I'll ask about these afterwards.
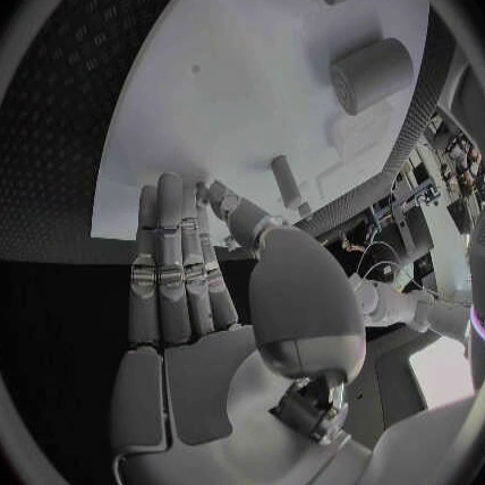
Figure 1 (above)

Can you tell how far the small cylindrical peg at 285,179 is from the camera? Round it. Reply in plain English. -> The small cylindrical peg at 285,179 is at a depth of 12 centimeters.
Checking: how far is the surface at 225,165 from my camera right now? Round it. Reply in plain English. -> The photo places the surface at 225,165 at a depth of 13 centimeters.
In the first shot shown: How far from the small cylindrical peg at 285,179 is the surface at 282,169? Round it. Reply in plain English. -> The 3D distance between the surface at 282,169 and the small cylindrical peg at 285,179 comes to 1 centimeter.
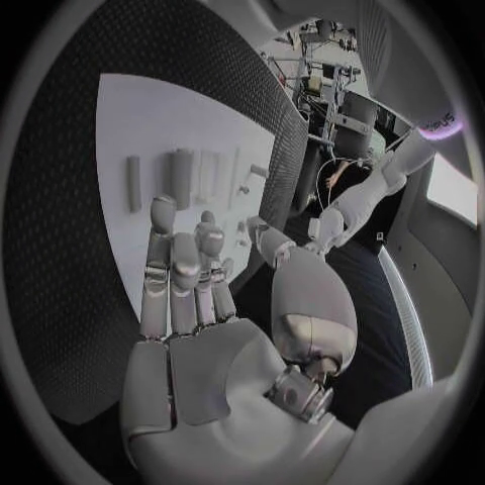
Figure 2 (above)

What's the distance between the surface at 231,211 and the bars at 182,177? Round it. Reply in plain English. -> A string stretched from the surface at 231,211 to the bars at 182,177 would measure 17 centimeters.
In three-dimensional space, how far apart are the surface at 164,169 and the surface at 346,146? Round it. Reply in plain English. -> The distance separating the surface at 164,169 and the surface at 346,146 is roughly 148 centimeters.
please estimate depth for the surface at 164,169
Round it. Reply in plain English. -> The surface at 164,169 has a depth from the camera of 15 centimeters.
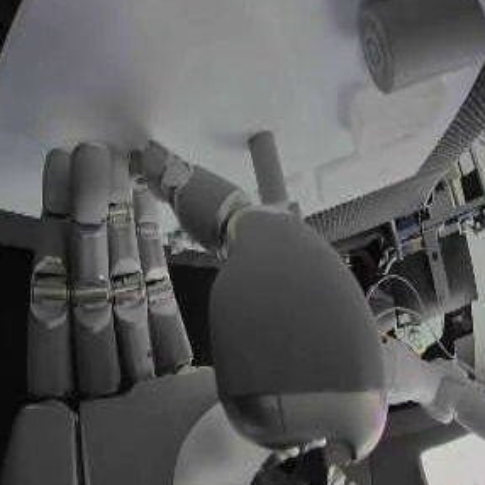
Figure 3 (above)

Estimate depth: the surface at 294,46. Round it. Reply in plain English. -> The camera is separated from the surface at 294,46 by 9 centimeters.
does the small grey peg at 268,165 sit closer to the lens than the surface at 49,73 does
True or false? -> false
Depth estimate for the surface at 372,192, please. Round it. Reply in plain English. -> The distance from the camera to the surface at 372,192 is 36 centimeters.
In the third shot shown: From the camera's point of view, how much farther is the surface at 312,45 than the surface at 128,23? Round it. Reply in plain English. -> The additional distance from the camera to the surface at 312,45, beyond the surface at 128,23, is 3 centimeters.
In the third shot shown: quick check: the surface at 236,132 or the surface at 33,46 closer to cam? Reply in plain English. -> In the comparison between the surface at 236,132 and the surface at 33,46, the closer to the camera is the surface at 33,46.
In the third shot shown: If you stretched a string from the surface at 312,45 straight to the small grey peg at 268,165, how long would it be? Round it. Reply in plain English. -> The 3D distance between the surface at 312,45 and the small grey peg at 268,165 comes to 6 centimeters.
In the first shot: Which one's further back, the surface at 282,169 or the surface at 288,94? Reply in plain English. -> Of the surface at 282,169 and the surface at 288,94, the one sitting further away is the surface at 282,169.
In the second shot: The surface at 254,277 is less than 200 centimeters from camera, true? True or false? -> true
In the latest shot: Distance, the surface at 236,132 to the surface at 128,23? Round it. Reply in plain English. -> The Euclidean distance from the surface at 236,132 to the surface at 128,23 measures 9 centimeters.
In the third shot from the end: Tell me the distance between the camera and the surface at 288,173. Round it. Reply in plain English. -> The surface at 288,173 has a depth from the camera of 12 centimeters.
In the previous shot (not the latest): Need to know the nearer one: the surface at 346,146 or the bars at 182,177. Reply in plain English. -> Comparing the surface at 346,146 and the bars at 182,177, the smaller distance from the camera belongs to the bars at 182,177.
